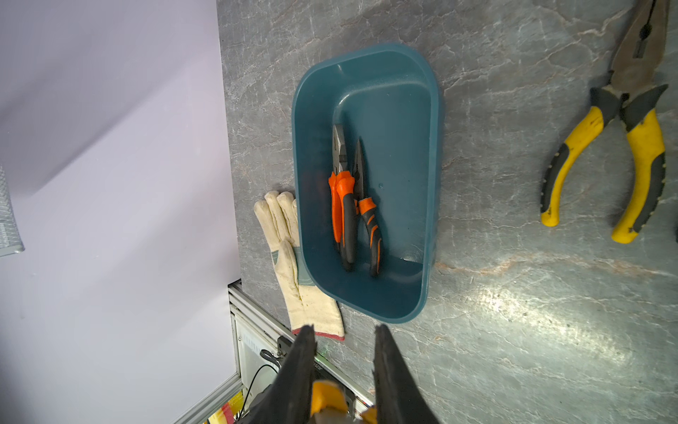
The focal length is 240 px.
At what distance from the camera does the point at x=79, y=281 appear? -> roughly 42 cm
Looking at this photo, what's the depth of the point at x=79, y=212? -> roughly 39 cm
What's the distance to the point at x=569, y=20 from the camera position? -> roughly 17 cm
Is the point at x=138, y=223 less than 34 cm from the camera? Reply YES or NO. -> NO
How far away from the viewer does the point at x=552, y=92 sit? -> roughly 19 cm
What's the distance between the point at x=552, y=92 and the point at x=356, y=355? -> roughly 39 cm
